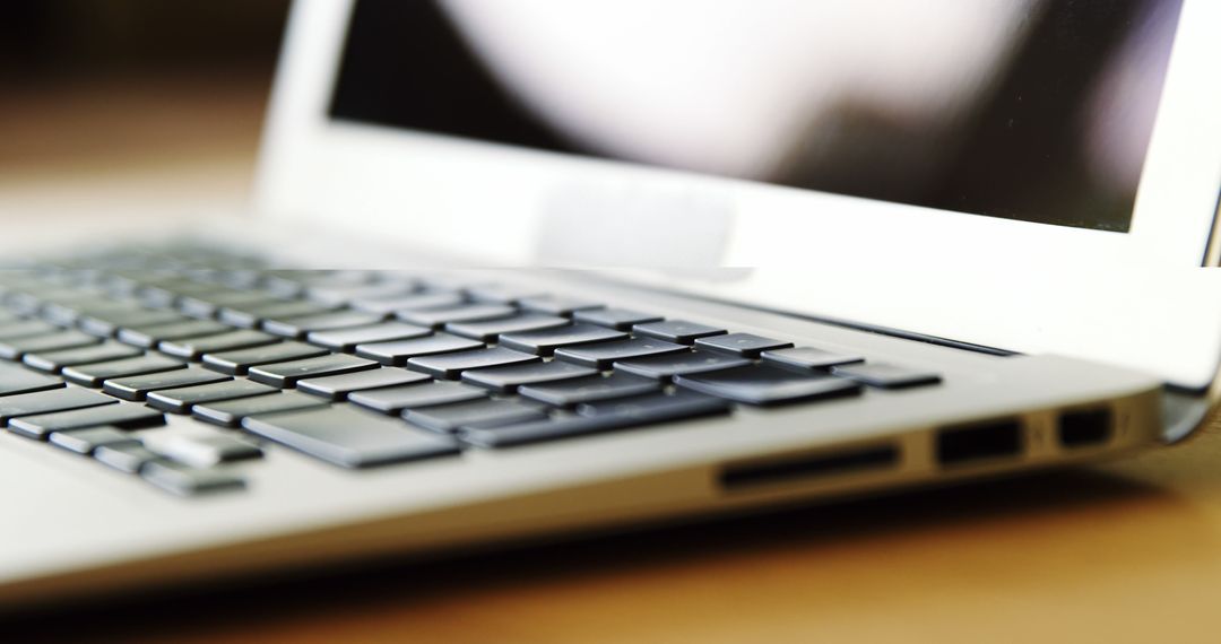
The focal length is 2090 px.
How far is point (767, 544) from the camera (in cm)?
25.9
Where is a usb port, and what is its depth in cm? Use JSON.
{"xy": [979, 443], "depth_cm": 26.3}
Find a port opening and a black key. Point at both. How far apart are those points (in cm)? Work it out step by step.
Port opening: at (810, 468), depth ≈ 25.3 cm
Black key: at (599, 419), depth ≈ 25.4 cm
Offset across the image ≈ 2.6 cm
Depth offset = 25.4 − 25.3 = 0.1 cm
Distance = √(offset across the image² + depth offset²) = √(2.6² + 0.1²) = 2.6 cm
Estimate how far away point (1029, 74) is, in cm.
31.3
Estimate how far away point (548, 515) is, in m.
0.239
